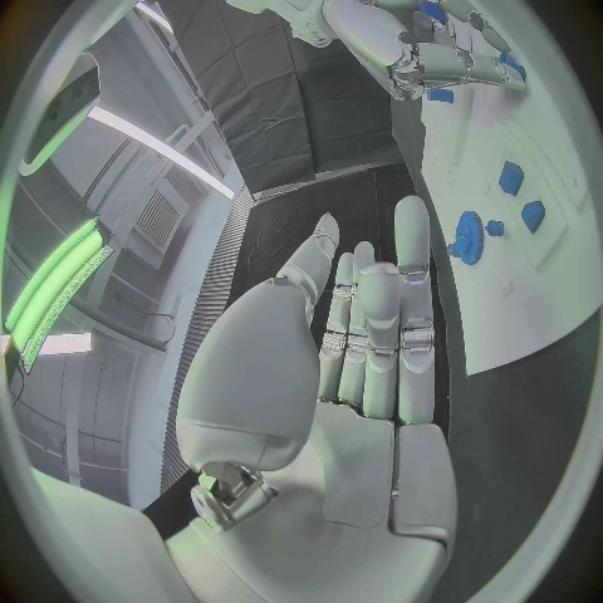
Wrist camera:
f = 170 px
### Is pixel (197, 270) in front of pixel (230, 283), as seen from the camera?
No.

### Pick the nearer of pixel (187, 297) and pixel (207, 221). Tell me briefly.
The closer one is pixel (187, 297).

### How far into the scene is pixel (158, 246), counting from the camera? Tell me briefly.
1.64 metres from the camera.

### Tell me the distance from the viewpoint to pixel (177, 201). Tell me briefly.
1.79 metres.

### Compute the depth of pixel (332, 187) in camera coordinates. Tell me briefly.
Approximately 1.14 metres.

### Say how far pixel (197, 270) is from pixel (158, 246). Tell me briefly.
Roughly 0.72 metres in a straight line.

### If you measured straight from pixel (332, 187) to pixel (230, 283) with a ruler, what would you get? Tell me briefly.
They're about 0.99 metres apart.

